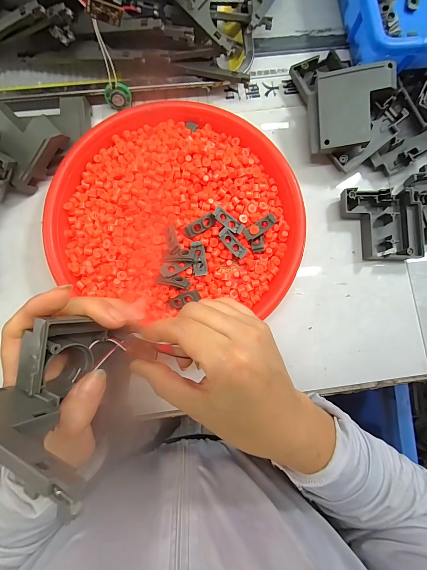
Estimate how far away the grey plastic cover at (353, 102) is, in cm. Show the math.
Edge pixels: (352, 66), (351, 146)
Physical span ≈ 8.3 cm
Span in the image = √((352 − 351)² + (146 − 66)²) = 80 px
Focal length ≈ 280 px
Depth = focal length × physical span / span in the image = 280 × 8.3 / 80 = 29.1 cm
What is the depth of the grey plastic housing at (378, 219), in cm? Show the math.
Edge pixels: (340, 214), (423, 214)
Physical span ≈ 9.1 cm
Span in the image = 423 − 340 = 83 px
Depth = focal length × physical span / span in the image = 280 × 9.1 / 83 = 30.7 cm
